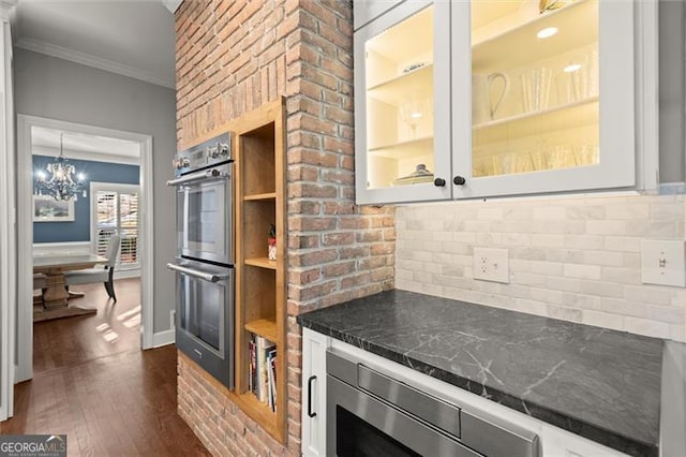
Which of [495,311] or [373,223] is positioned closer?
[495,311]

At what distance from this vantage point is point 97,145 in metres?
6.20

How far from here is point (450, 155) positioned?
115cm

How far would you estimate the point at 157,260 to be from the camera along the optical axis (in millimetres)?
3438

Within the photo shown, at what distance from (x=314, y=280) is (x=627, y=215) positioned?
1120 millimetres

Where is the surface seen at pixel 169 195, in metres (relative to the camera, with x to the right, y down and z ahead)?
(-1.89, -0.36, 3.54)

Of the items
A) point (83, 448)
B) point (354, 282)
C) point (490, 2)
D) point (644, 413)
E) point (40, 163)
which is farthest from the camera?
point (40, 163)

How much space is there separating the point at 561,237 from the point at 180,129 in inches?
89.5

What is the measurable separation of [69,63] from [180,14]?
1.63m

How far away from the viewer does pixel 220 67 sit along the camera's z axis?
1.80 metres

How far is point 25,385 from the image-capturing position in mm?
2607

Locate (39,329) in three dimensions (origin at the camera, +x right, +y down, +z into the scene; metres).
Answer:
(-3.65, 1.22, 3.90)

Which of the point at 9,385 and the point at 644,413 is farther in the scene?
the point at 9,385

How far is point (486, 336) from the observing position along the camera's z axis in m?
1.07

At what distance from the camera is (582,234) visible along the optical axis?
116 centimetres

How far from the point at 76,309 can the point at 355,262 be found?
5.04m

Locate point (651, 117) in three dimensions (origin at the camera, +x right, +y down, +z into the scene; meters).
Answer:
(0.75, -0.27, 0.79)

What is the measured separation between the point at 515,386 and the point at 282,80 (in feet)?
4.41

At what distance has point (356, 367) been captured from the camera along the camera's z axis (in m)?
1.06

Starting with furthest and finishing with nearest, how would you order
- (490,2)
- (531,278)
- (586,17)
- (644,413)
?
(531,278), (490,2), (586,17), (644,413)

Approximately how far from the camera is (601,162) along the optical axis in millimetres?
861

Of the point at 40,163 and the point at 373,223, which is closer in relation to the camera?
the point at 373,223

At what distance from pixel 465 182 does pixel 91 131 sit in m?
3.51
